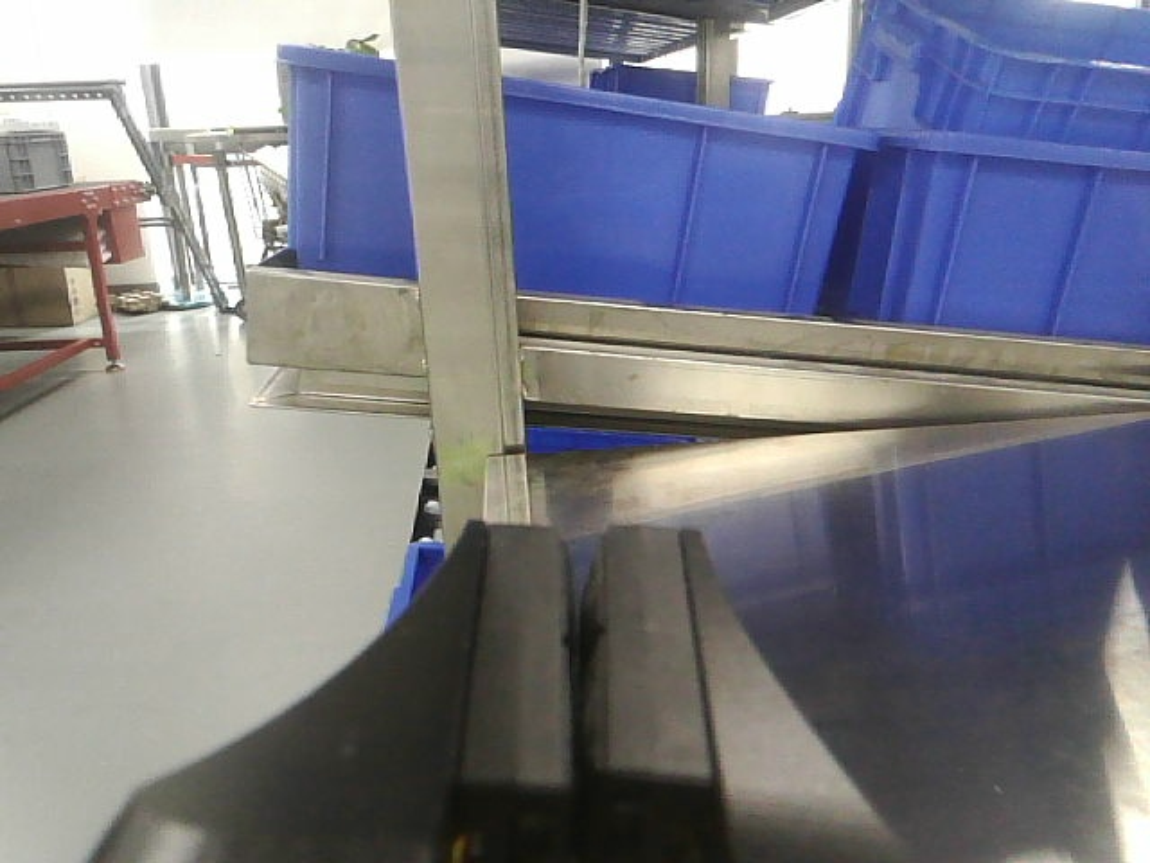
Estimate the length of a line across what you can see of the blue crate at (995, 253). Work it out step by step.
True size ≈ 14.6 cm
Endpoints: (988, 330), (1006, 138)
Size in pixels = sqrt((1006 - 988)^2 + (330 - 138)^2) = 193 px
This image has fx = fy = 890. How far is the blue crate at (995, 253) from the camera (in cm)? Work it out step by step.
Distance = focal length * true size / size in pixels = 890 * 14.6 / 193 = 67.3 cm
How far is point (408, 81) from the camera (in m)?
0.552
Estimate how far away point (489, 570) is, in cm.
10.1
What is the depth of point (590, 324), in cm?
64.9
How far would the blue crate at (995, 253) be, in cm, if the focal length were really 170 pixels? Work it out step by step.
Distance = focal length * true size / size in pixels = 170 * 14.6 / 193 = 12.9 cm
